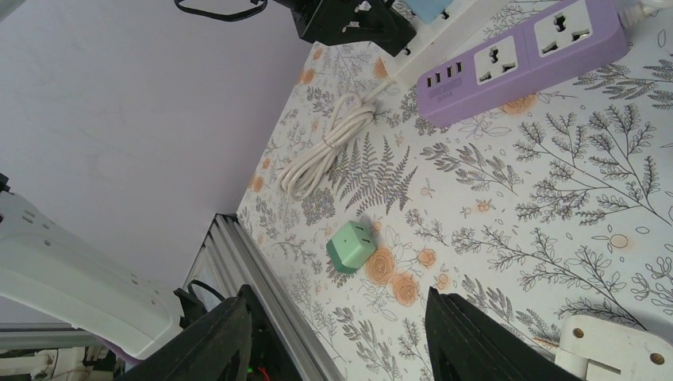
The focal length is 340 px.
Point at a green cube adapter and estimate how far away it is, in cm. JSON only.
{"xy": [350, 246], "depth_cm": 36.2}
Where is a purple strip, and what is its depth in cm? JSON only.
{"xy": [516, 59], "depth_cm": 27.2}
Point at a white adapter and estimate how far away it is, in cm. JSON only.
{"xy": [615, 349], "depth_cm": 19.7}
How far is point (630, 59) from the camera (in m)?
0.241
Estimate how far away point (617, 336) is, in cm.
19.8
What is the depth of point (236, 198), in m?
0.698
